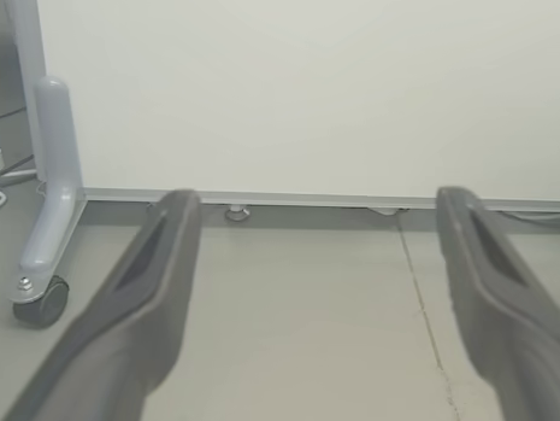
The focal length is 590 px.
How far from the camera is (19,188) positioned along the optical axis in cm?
89.9

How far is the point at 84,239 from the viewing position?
82.8cm

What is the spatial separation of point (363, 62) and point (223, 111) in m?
0.18

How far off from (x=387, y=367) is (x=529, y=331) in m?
0.65

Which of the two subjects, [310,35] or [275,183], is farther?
[275,183]

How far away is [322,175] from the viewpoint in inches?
31.84

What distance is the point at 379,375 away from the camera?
678mm

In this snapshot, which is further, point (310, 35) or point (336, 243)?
point (336, 243)

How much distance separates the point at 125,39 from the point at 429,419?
0.53m

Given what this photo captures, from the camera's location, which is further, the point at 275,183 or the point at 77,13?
the point at 275,183

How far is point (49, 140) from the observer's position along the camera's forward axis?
0.73m

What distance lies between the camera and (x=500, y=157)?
0.81m

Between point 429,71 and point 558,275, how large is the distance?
34.7 centimetres

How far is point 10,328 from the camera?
706mm

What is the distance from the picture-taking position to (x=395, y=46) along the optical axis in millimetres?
688

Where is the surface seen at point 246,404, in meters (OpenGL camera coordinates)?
(-0.034, -0.198, -0.646)

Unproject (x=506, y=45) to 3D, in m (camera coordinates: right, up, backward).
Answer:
(0.281, 0.203, -0.693)

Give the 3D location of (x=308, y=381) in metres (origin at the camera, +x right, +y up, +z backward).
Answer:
(0.032, -0.183, -0.670)

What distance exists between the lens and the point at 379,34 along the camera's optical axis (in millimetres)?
676

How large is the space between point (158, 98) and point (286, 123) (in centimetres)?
16.1

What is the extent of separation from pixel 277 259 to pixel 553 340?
0.75 m
